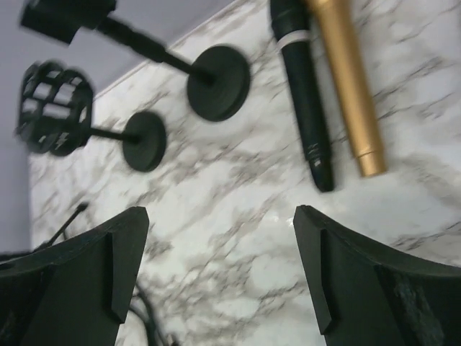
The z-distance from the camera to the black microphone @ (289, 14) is 308 mm.
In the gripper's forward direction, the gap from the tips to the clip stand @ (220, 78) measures 267 mm.
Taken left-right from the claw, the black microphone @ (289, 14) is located 70 mm to the right.
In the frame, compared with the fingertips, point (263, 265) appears lower.
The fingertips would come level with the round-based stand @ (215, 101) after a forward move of 249 mm.
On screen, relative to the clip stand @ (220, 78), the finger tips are lower.
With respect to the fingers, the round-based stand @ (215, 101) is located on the left.
